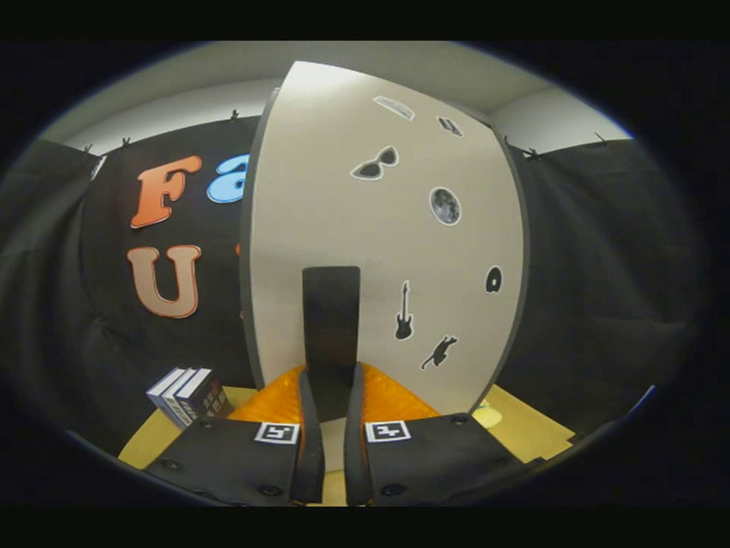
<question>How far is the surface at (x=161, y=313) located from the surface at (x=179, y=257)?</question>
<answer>They're about 24.1 cm apart.</answer>
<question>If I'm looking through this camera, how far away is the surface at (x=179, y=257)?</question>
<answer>Somewhere near 62.8 cm.</answer>
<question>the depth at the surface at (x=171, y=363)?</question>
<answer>Its depth is about 65.0 cm.</answer>
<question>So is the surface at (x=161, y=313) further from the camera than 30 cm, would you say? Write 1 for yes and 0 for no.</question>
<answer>1</answer>
